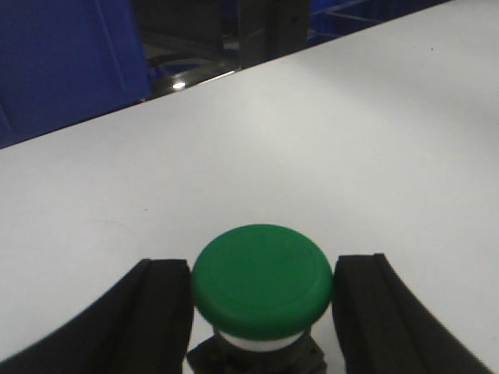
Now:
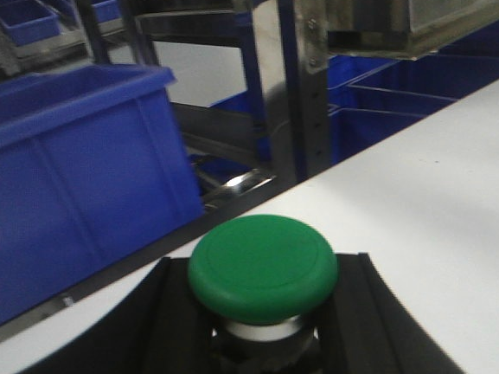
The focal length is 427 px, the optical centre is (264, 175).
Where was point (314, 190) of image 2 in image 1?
[289, 69]
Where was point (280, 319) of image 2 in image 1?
on the gripper
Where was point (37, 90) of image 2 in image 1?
out of view
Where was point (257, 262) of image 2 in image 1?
moved
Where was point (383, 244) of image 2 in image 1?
[369, 124]
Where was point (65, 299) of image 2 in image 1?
out of view
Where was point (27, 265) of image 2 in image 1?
out of view
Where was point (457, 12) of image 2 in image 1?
out of view
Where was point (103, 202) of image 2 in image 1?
[19, 57]
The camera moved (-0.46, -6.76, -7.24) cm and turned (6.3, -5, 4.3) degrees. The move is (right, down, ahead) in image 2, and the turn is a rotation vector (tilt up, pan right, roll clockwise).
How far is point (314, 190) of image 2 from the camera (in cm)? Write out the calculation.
Match in image 1: (289, 69)
Lens distortion: small
With the camera's turn undone = (289, 69) rotated by (-6.3, 5, -4.3) degrees = (320, 114)
Disparity in y = 114 - 190 = -76 px
Pixels from centre = 114 - 175 = -61 px
Depth = (focal length × move down - pixels from centre × move ahead) / disparity = (427 × (-6.76) - (-61) × (-7.24)) / (-76) = (-2886.52 - 441.64) / (-76) = -3328.16 / (-76) = 43.8 cm
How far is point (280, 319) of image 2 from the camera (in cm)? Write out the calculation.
Match in image 1: it moves with the camera, so can't triangulate
Depth ≈ 10.0 cm
